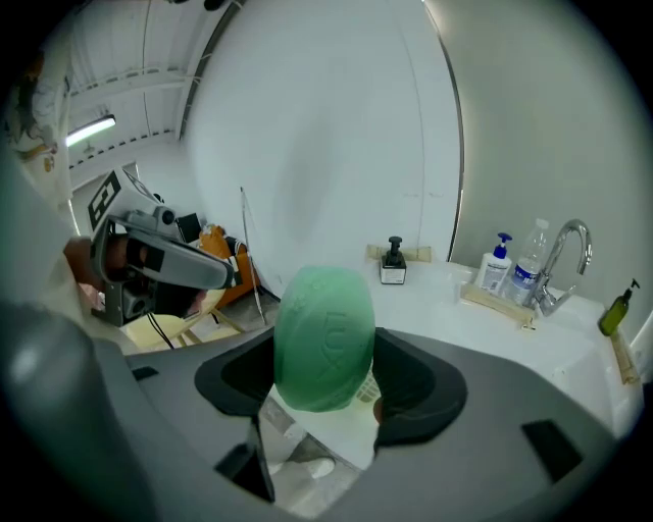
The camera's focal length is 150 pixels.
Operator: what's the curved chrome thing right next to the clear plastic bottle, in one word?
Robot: faucet
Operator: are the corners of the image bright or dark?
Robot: dark, nearly black
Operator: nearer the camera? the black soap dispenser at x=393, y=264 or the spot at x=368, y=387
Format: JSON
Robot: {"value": "spot at x=368, y=387"}
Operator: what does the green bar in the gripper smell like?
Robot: can't tell, since a photo doesn't show scent.
